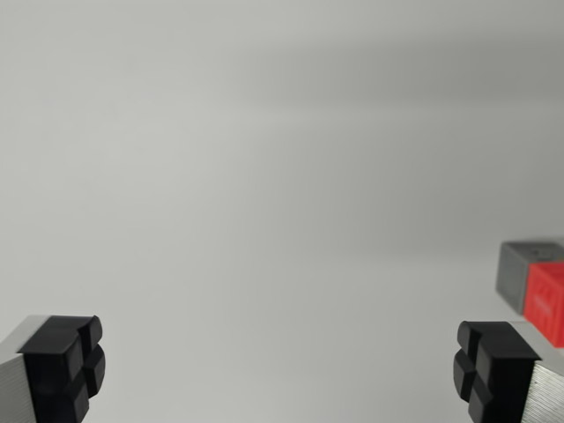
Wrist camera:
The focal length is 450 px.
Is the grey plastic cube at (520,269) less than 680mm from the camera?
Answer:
Yes
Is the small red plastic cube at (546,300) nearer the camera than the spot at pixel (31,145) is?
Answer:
Yes
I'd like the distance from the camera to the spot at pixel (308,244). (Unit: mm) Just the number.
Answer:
456
